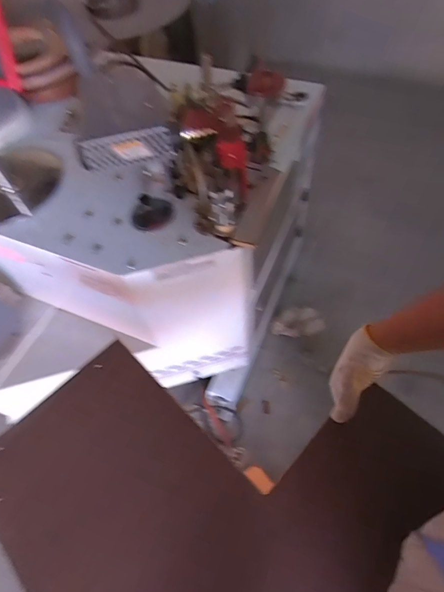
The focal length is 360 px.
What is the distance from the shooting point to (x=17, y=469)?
57.4 cm

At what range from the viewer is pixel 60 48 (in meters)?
1.366

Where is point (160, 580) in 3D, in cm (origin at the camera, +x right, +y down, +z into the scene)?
(-9.1, 42.3, 53.5)

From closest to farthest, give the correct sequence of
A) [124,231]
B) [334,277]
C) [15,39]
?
[124,231], [15,39], [334,277]

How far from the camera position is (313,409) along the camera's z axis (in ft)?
4.614

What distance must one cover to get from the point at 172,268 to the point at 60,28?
1.110m

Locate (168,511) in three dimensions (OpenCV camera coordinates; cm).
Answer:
(-8.8, 35.4, 59.2)

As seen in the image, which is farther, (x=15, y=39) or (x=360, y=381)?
(x=15, y=39)

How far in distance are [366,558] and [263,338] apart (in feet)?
3.446

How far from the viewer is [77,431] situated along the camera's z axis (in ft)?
2.025

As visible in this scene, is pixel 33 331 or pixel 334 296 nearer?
pixel 33 331

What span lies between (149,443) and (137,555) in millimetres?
160

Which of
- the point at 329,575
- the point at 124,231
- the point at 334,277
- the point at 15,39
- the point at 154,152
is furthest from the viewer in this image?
the point at 334,277

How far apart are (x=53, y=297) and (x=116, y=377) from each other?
2.269 ft

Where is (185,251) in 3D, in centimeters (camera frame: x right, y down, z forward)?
(-8.3, -10.3, 82.3)

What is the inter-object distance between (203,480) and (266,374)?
0.968m

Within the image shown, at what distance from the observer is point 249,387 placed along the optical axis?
154.7cm

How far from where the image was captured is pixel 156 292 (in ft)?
3.032

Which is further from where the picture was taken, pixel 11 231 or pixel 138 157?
pixel 11 231

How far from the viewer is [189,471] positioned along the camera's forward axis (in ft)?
2.042

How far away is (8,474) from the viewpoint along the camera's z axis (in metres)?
0.568

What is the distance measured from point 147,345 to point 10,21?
53.64 inches

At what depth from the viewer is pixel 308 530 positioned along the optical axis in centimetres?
58.5
